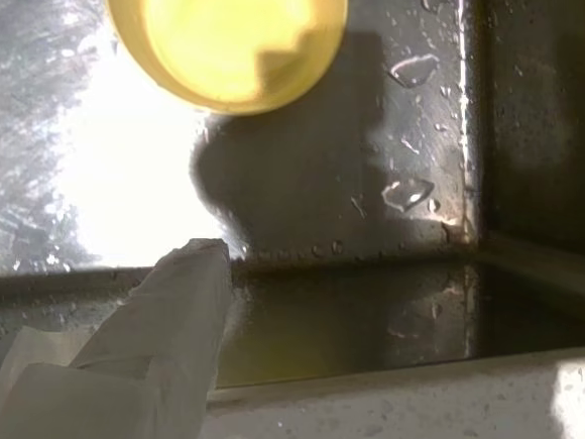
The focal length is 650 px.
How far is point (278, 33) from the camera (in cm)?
37.2
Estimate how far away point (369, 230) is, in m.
0.406
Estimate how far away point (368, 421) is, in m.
0.201
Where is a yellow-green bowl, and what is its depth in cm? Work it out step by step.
Position in the image: (226, 23)
Endpoints: (116, 31), (344, 31)
Size in pixels = 344 - 116 = 228 px
Actual size ≈ 12.5 cm
Distance = focal length × actual size / size in pixels = 650 × 12.5 / 228 = 35.6 cm
